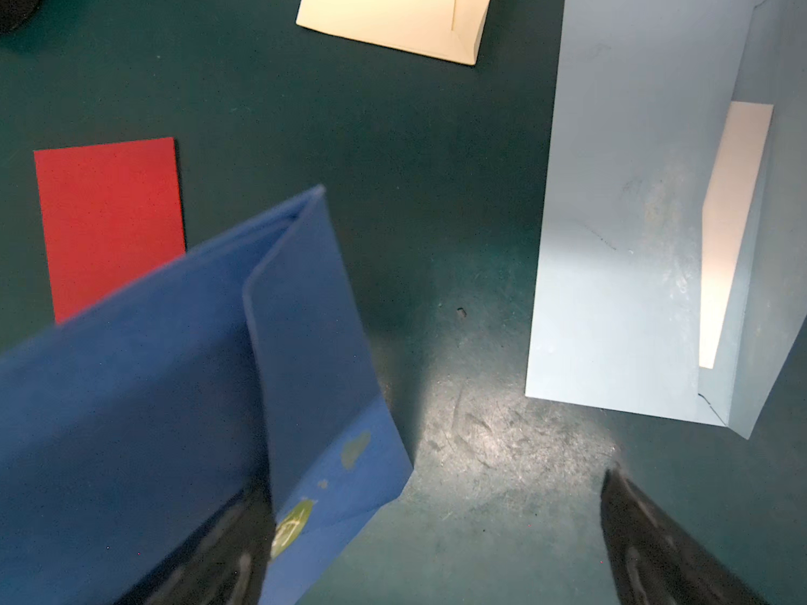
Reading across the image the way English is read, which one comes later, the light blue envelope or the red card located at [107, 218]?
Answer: The light blue envelope.
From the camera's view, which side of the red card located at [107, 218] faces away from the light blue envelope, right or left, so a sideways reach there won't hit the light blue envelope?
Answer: Left.
